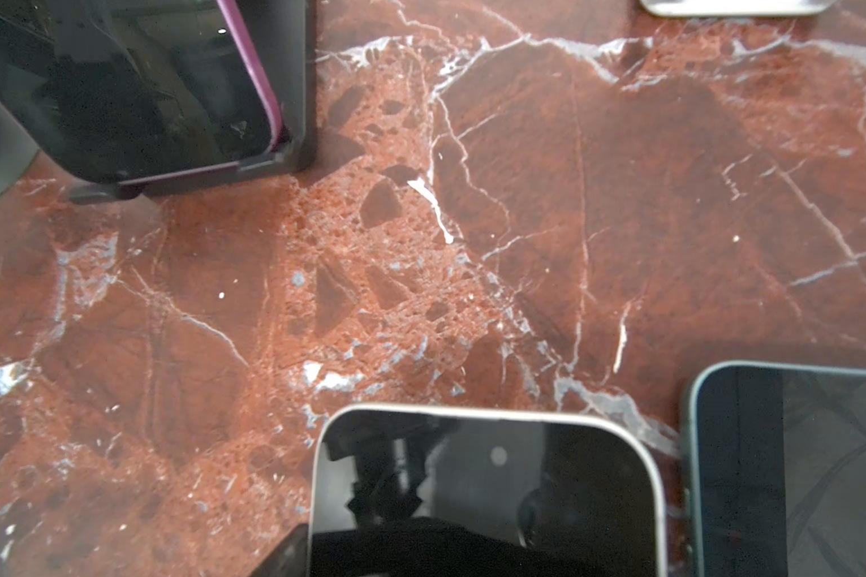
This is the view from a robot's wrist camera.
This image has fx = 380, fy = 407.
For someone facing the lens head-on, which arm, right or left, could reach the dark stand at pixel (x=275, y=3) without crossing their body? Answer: right
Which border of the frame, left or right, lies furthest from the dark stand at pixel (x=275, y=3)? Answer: right
